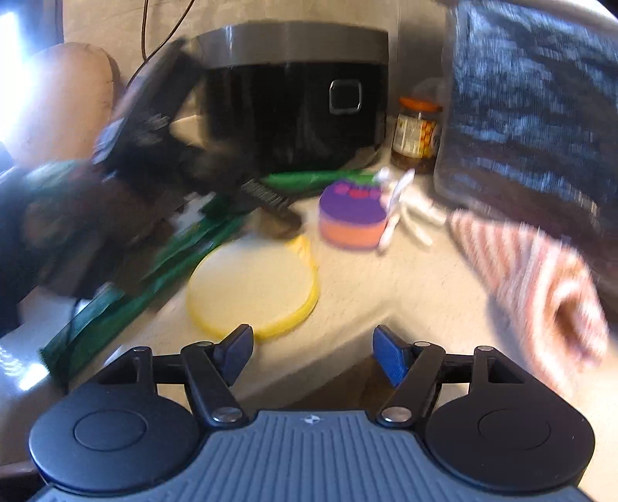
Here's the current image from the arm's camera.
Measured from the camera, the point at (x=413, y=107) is 35.5 centimeters away.
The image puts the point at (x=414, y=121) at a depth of 36.4 centimeters.
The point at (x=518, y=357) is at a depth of 17.5 centimeters.
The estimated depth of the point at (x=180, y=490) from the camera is 3.2 centimeters.
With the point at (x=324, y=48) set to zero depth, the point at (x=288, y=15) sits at 24.8 centimeters.
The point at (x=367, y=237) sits 26.5 centimeters from the camera.
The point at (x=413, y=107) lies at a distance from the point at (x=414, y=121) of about 2.1 centimeters.
